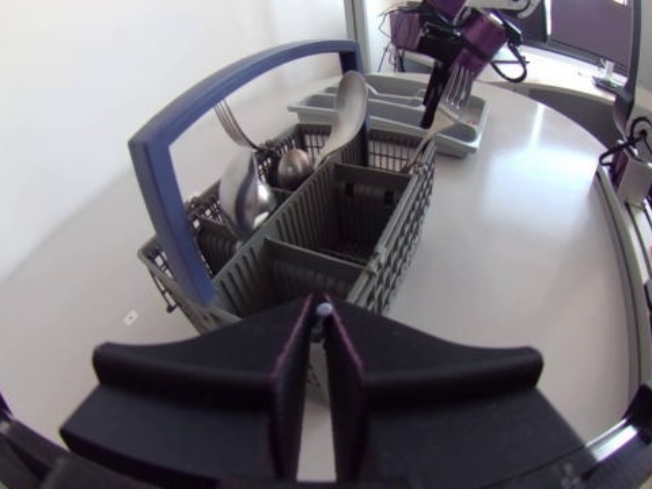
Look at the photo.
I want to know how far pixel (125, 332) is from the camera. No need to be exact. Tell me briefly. Depth: 28 cm.
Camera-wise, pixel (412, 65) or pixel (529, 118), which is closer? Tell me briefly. Should be pixel (529, 118).
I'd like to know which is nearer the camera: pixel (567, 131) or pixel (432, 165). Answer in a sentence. Pixel (432, 165) is closest.
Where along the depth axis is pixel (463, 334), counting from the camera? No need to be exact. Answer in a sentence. It's roughly 24 cm from the lens.
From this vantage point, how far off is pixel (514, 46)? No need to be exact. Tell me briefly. About 29 cm from the camera.
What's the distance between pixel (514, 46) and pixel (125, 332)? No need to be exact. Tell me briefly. Straight line: 59 cm.
